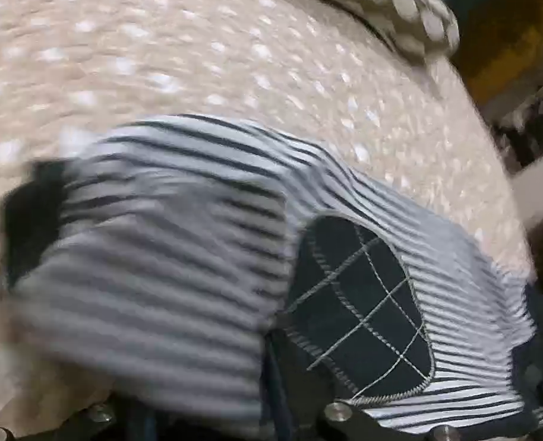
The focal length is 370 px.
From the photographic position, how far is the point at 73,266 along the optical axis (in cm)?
7.7

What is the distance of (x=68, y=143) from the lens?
0.431 feet

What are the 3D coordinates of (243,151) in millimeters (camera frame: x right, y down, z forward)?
(-10, -26, 138)

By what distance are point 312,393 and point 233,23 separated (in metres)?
0.255

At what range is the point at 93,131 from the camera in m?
0.140

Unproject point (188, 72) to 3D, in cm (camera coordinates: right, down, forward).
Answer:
(-4.5, -8.5, 19.1)

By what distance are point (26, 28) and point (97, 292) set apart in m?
0.164

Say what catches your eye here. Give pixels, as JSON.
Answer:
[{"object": "pants", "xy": [196, 257]}]

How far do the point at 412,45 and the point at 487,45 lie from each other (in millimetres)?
2615

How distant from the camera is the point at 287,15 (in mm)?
302

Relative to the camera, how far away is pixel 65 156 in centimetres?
12.8

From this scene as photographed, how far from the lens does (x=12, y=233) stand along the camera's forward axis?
0.099m

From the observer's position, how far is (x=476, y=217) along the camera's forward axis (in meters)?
0.331

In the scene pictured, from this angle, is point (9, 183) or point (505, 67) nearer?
point (9, 183)

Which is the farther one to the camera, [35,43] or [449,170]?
[449,170]

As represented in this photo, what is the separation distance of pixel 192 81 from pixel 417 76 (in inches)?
14.58

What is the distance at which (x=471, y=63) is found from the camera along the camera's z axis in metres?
2.358

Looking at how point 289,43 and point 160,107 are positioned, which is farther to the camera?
point 289,43
